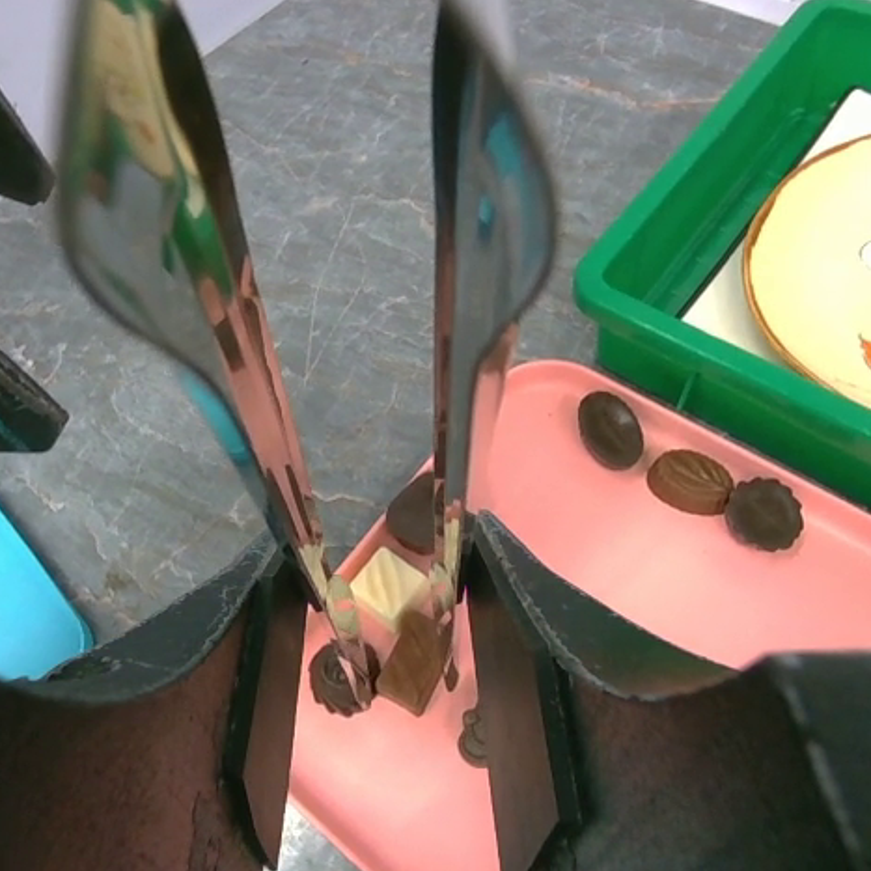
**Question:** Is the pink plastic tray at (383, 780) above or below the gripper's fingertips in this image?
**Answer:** below

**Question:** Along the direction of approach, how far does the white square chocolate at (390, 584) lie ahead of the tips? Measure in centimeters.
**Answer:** 6

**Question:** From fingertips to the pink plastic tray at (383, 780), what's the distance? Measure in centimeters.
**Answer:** 16

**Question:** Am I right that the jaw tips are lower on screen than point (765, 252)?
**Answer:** yes

